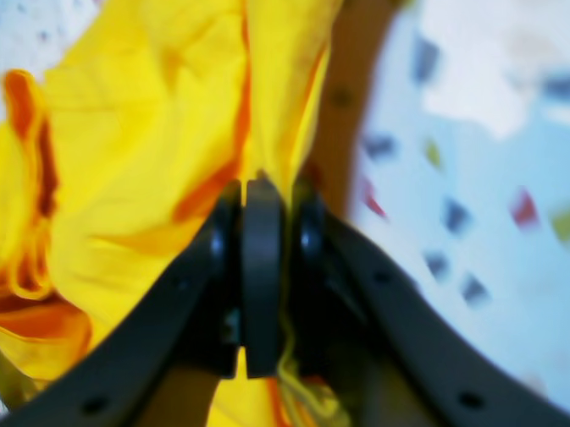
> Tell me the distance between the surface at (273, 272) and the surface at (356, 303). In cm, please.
Best guess: 1.9cm.
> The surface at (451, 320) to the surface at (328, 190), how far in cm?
Just about 5.0cm.
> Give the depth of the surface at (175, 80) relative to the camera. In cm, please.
Close to 16.7cm.
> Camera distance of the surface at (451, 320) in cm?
Somewhere near 11.7cm.
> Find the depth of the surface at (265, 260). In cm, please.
The depth is 9.1cm.
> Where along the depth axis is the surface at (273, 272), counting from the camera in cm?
Maybe 9.1cm.
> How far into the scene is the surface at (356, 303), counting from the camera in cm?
Looks like 8.0cm.
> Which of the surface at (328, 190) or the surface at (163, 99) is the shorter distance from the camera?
Looks like the surface at (328, 190).
